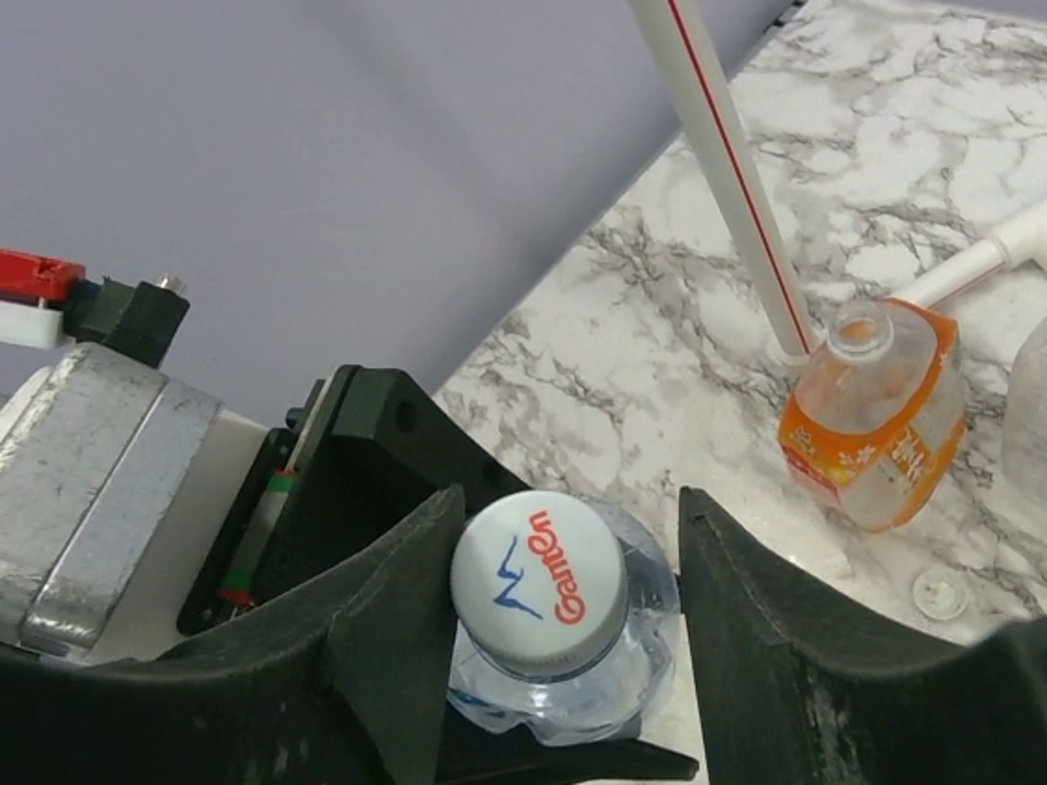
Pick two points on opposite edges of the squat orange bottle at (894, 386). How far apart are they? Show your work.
Physical size: about 11.2 cm
Opposite edges: (829, 496), (937, 315)
Size in pixels = sqrt((937 - 829)^2 + (496 - 315)^2) = 211 px
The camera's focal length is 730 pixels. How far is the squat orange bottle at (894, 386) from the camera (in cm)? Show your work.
Depth = focal length * physical size / size in pixels = 730 * 11.2 / 211 = 38.7 cm
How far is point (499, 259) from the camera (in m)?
0.719
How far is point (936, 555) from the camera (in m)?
0.465
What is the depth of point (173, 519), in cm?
14.5
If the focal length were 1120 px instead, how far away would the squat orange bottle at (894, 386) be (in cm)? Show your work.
Depth = focal length * physical size / size in pixels = 1120 * 11.2 / 211 = 59.5 cm
